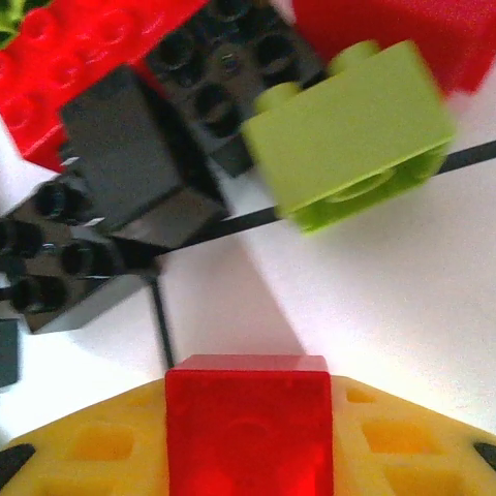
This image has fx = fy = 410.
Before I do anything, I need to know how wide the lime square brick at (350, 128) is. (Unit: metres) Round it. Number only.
0.03
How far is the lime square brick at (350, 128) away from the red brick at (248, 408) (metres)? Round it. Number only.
0.05
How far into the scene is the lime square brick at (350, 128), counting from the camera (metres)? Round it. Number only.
0.07
